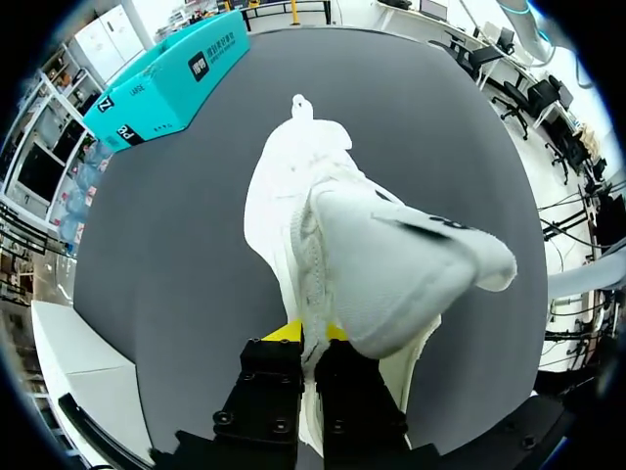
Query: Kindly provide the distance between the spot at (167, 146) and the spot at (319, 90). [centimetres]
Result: 29.3 centimetres
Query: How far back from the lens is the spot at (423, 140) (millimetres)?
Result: 253 millimetres
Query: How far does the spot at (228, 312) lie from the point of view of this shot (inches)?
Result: 7.9 inches
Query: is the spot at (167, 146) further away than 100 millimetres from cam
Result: Yep
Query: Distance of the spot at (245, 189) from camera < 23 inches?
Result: Yep
